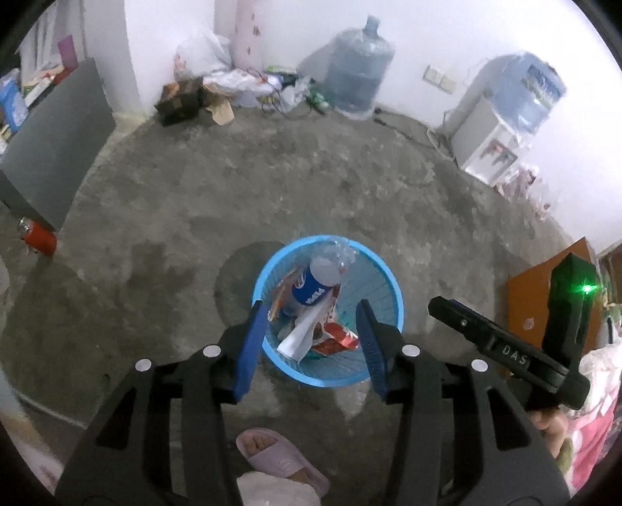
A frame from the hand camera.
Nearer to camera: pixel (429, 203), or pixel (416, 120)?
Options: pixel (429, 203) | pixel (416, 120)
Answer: pixel (429, 203)
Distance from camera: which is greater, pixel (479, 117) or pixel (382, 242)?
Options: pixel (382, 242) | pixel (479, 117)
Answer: pixel (479, 117)
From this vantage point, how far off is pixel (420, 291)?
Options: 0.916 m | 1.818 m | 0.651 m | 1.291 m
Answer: 0.651 m
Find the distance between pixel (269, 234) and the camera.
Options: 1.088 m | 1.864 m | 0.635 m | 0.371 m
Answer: 0.635 m
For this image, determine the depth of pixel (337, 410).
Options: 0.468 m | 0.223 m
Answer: 0.468 m
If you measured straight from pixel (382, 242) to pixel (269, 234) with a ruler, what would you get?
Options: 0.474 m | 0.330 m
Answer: 0.330 m
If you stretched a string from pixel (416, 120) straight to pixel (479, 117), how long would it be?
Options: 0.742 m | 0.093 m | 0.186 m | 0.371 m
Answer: 0.371 m
